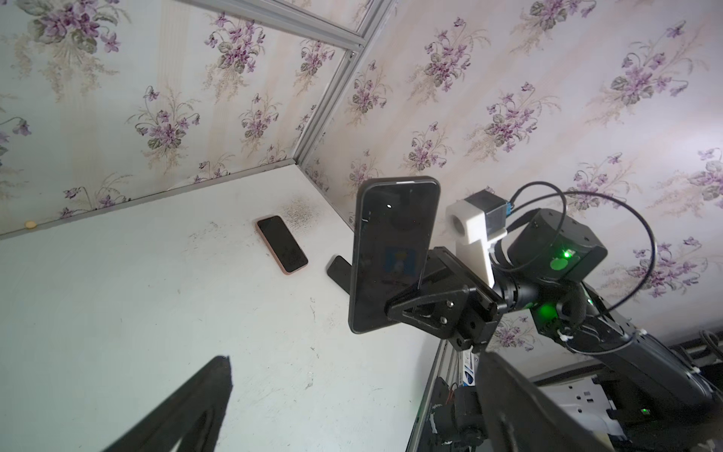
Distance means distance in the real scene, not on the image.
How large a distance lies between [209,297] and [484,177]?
0.696 metres

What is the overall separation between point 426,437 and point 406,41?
893 millimetres

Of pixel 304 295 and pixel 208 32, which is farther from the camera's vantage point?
pixel 304 295

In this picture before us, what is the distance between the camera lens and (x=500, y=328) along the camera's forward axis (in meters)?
0.798

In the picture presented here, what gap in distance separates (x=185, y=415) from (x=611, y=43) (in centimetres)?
79.5

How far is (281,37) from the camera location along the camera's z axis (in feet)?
1.774

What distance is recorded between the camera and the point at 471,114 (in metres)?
0.650

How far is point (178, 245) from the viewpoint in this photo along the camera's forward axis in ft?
1.634

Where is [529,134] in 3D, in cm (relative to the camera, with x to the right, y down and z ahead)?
(41.3, -19.8, 60.6)

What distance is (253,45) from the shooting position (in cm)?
50.8

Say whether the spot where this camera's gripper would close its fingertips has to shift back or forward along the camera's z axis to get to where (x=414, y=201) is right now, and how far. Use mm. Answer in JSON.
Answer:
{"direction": "forward", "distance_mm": 118}

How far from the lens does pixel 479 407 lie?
0.507m

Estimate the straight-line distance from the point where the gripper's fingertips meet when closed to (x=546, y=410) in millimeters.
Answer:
57

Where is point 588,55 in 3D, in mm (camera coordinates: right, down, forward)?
(476, -322, 519)

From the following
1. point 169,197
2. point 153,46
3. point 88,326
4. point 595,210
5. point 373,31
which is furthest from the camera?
point 373,31

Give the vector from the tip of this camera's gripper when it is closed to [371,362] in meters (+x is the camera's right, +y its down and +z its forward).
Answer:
(0.034, 0.255, 0.498)

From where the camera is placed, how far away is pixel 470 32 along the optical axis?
1.955 feet

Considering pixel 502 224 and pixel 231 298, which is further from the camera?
pixel 231 298

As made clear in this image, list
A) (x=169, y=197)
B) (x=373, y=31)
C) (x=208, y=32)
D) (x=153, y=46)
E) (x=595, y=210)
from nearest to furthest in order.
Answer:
(x=153, y=46) < (x=208, y=32) < (x=169, y=197) < (x=595, y=210) < (x=373, y=31)

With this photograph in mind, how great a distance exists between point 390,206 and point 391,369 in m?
0.535

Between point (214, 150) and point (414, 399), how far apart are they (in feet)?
2.424

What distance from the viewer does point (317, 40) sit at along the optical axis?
1.939ft

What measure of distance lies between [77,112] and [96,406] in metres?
0.385

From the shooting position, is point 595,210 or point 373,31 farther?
point 373,31

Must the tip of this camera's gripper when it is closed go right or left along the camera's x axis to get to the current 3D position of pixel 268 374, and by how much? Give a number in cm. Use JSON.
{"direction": "left", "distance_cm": 16.0}

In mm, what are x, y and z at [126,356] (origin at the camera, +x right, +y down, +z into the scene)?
(-337, 182, 369)

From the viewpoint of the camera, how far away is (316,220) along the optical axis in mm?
762
